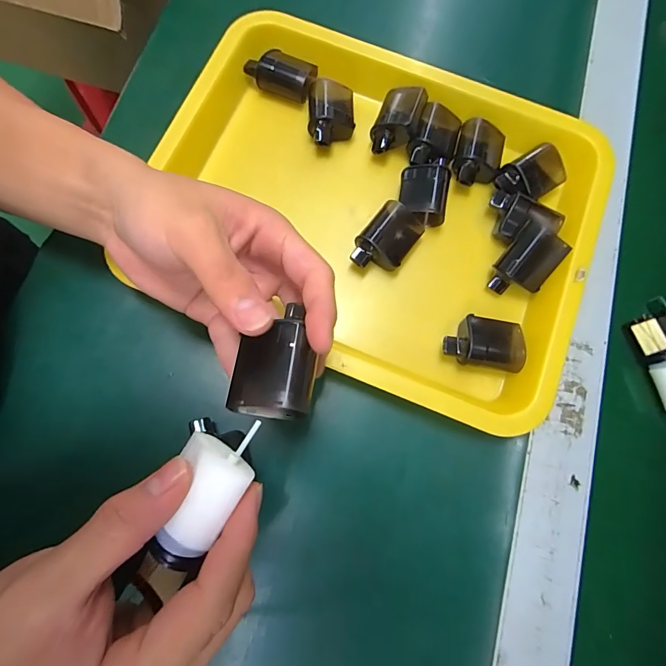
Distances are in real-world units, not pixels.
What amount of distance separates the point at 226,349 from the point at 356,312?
4.94 inches

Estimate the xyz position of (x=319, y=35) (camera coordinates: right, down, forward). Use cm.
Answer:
(-1.2, -24.7, 32.5)

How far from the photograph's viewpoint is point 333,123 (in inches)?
12.50

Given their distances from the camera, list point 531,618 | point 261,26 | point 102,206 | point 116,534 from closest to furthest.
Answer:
point 116,534
point 102,206
point 531,618
point 261,26

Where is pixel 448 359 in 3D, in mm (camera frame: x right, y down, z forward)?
(87, 20, 294)

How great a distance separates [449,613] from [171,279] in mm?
273

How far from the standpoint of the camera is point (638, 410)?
32.3cm

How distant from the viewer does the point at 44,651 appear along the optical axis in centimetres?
12.2

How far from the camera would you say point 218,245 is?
0.173 meters

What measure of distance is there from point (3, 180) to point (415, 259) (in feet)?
0.892

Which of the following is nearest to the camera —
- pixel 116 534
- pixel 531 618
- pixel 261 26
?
pixel 116 534

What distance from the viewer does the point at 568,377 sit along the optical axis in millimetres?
297

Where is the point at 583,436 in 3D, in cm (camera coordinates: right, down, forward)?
(18.4, 7.6, 28.8)

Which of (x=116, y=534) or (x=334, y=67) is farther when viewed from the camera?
(x=334, y=67)

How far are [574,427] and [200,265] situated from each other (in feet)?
0.928

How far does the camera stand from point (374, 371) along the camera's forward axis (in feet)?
0.862

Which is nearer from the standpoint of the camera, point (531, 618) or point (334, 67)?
point (531, 618)

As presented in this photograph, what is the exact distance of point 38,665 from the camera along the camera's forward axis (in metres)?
0.120

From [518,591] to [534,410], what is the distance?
0.123 m

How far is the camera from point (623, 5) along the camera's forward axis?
1.435 feet

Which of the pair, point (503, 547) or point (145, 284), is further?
point (503, 547)

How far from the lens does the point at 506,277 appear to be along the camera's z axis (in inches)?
11.51

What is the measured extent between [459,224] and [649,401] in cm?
21.0
